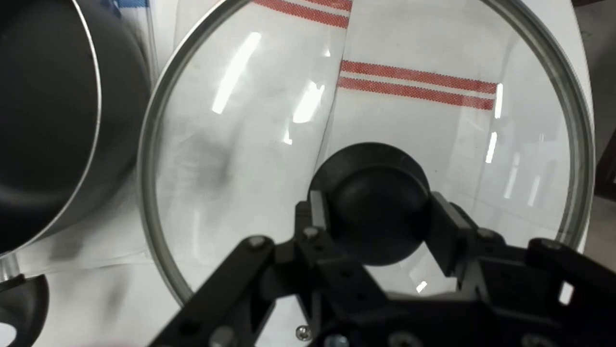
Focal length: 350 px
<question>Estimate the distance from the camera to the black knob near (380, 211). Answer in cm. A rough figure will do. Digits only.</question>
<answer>15</answer>
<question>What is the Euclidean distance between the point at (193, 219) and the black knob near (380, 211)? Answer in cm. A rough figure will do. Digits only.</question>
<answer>24</answer>
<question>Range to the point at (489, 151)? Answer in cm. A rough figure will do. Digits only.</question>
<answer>33</answer>
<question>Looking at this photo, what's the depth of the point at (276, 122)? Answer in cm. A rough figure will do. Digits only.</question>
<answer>32</answer>
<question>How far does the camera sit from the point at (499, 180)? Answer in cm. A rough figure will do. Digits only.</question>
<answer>33</answer>
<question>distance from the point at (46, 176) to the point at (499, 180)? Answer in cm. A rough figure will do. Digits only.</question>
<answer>42</answer>
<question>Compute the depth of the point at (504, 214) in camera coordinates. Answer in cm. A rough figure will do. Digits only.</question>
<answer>34</answer>
